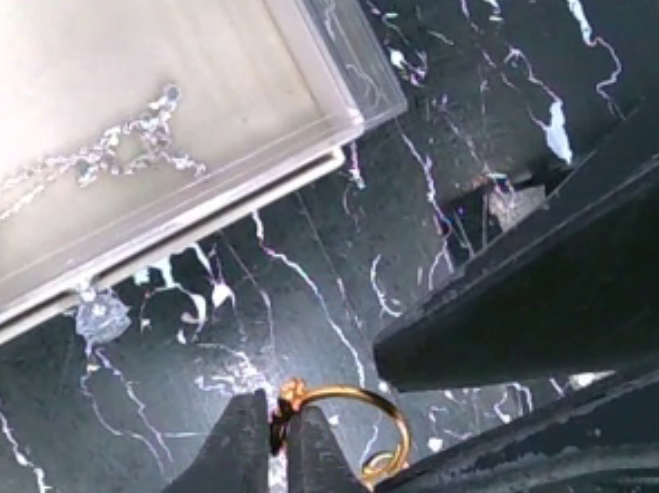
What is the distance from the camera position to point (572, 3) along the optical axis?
421 millimetres

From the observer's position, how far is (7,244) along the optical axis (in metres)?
0.30

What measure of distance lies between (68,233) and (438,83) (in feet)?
0.60

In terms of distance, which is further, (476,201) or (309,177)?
(476,201)

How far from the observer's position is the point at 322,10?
29.3 centimetres

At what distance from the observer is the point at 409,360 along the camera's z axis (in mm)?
138

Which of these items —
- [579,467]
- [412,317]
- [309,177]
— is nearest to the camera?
[579,467]

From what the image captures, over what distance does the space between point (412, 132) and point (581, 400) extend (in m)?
0.30

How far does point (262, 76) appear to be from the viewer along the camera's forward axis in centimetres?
33.3

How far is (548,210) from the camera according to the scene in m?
0.12

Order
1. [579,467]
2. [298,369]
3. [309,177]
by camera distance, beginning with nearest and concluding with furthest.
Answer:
[579,467] < [309,177] < [298,369]

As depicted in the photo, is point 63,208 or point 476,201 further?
point 476,201

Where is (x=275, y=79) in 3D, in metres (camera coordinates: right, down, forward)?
(-0.021, -0.063, 0.334)

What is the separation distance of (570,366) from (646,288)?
2.1 cm

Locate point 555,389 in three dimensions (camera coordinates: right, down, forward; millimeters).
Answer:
(105, 67, 409)

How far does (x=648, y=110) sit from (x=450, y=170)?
28.7 cm

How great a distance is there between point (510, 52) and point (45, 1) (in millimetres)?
209

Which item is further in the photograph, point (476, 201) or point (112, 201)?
point (476, 201)

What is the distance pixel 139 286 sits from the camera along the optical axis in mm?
359

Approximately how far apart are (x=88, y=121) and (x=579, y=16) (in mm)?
240

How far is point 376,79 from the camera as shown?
0.29 metres

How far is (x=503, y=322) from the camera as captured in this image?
13.0 centimetres

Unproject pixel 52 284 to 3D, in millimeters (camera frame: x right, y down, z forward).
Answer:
(-95, 13, 293)
